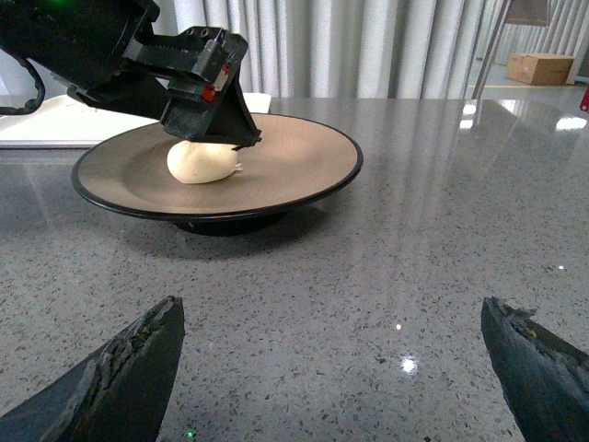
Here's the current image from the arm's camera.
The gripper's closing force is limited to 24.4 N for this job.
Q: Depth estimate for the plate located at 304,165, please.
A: The camera is 332 millimeters from the plate located at 304,165.
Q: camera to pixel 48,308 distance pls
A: I'd estimate 209 millimeters.
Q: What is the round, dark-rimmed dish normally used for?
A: Holding or serving food
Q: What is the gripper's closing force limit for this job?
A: The closing force limit is 24.4 N.
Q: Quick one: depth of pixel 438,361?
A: 179 millimeters from the camera.
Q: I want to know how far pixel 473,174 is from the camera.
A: Its depth is about 388 millimeters.
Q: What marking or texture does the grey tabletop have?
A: Fine dark and light speckles
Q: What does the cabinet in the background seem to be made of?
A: Wood, painted white
